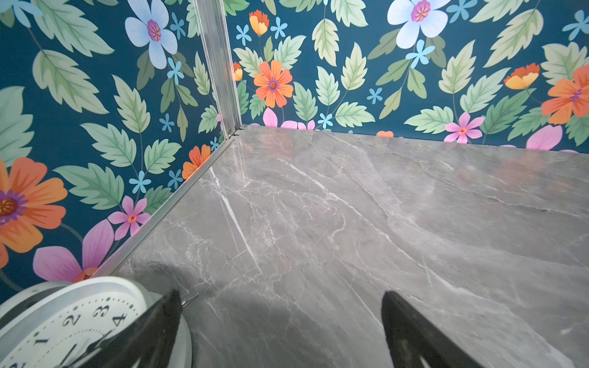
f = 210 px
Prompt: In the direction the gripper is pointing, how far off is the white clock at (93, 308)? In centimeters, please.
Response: Approx. 2.8 cm

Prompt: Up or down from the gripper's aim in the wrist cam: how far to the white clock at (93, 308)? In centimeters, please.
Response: 4.1 cm down

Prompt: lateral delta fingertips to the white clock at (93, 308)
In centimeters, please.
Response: 12.4 cm left

